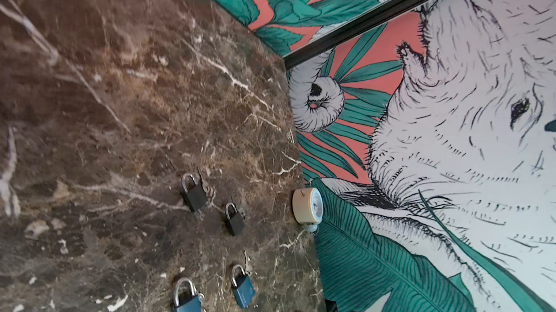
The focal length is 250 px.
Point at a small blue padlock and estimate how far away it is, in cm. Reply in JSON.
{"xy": [243, 289], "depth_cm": 40.0}
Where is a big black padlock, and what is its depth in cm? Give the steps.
Pixel: (195, 195)
Opposite edges: (185, 173), (199, 208)
Apparent span = √((199 − 185)² + (208 − 173)²) = 38 px
True span ≈ 5.2 cm
Depth = focal length × true span ÷ apparent span = 250 × 5.2 ÷ 38 = 34.2 cm
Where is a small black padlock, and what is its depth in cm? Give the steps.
Pixel: (234, 220)
Opposite edges: (227, 204), (240, 232)
Apparent span = √((240 − 227)² + (232 − 204)²) = 31 px
True span ≈ 5.1 cm
Depth = focal length × true span ÷ apparent span = 250 × 5.1 ÷ 31 = 41.1 cm
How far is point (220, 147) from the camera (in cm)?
43.2
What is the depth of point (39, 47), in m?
0.236
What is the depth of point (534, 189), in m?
0.510
